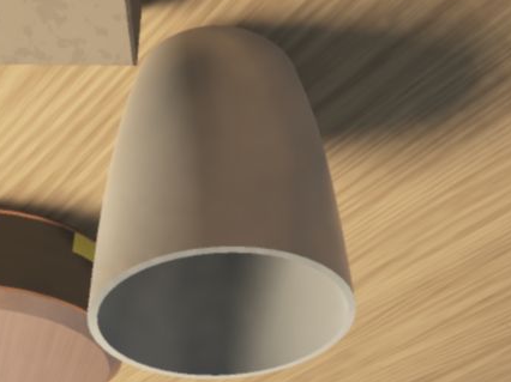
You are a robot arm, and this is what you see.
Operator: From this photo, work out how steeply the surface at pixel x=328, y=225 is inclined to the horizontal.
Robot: 89°
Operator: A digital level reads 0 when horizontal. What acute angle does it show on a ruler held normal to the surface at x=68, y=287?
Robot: 0°
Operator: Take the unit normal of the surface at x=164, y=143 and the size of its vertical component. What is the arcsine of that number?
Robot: 2°
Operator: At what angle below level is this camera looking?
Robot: 40°
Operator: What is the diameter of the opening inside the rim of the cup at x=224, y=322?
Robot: 5.0 centimetres
